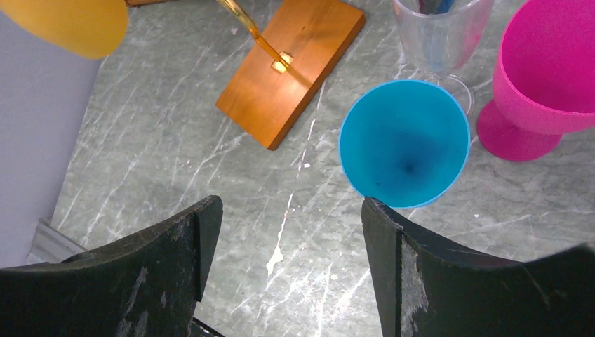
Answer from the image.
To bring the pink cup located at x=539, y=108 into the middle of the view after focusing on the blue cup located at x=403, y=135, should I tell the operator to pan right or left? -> right
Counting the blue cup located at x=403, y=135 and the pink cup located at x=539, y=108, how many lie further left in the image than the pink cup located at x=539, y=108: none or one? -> one
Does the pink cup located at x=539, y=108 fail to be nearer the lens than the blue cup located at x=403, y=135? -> no
